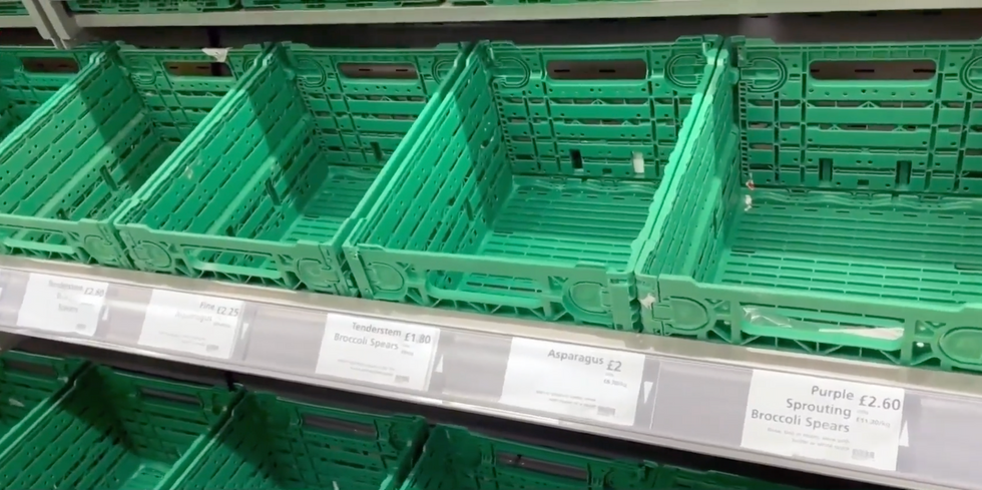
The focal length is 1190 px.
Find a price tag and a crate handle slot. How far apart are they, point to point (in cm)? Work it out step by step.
Price tag: pixel (825, 420), depth ≈ 88.5 cm
Crate handle slot: pixel (823, 327), depth ≈ 91.0 cm
Gap across the image ≈ 6.8 cm
Depth gap = 91.0 - 88.5 = 2.5 cm
Straight-line distance = √(gap across the image² + depth gap²) = √(6.8² + 2.5²) = 7.2 cm
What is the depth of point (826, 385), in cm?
89.4
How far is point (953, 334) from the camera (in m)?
0.854
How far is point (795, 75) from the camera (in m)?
1.172
